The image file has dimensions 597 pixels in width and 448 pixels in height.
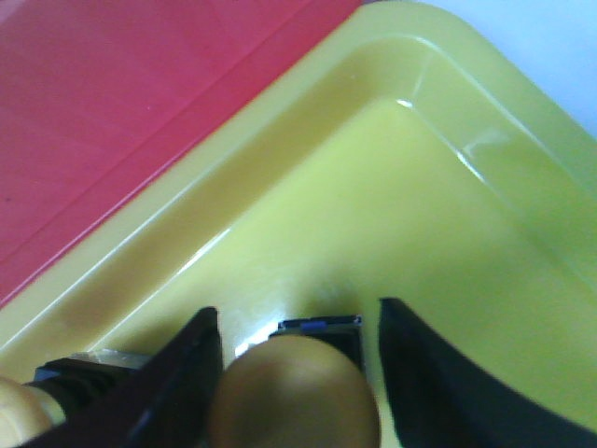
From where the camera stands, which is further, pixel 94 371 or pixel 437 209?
pixel 437 209

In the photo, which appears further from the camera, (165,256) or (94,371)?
(165,256)

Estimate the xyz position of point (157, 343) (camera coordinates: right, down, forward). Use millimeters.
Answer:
(-56, 53, 187)

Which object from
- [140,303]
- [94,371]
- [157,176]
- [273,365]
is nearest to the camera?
[273,365]

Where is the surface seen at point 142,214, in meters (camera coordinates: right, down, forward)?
(-0.055, 0.000, 0.164)

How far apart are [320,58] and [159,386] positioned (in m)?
0.127

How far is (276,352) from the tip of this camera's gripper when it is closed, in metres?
0.021

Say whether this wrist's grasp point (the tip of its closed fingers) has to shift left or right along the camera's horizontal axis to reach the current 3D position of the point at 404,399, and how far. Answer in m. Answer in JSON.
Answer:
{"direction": "right", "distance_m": 0.020}

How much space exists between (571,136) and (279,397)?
119mm

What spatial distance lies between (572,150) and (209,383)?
0.412 feet

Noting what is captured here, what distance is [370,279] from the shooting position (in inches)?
6.97

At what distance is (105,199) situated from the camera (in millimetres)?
173

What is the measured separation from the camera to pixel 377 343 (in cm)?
17.2

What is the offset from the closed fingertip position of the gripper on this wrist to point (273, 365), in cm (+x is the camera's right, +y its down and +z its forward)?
(-0.8, 0.0, -2.1)

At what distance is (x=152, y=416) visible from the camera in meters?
0.069

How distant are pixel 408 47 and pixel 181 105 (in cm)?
9.9

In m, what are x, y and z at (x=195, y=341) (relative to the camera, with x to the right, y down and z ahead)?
(-0.020, 0.026, 0.093)

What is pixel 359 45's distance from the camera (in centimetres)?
16.5

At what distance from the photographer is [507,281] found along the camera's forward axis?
6.63 inches

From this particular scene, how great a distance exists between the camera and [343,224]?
18.2cm

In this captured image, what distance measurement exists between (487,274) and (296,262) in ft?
0.235

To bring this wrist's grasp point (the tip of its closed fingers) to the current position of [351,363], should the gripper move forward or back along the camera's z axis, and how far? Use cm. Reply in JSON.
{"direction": "back", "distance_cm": 1.9}

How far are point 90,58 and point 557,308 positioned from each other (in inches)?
8.72

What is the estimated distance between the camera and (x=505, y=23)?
0.596 ft

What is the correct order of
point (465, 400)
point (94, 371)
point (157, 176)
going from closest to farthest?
1. point (465, 400)
2. point (94, 371)
3. point (157, 176)

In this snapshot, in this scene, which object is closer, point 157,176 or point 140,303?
point 157,176

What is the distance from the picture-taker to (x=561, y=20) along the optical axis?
177mm
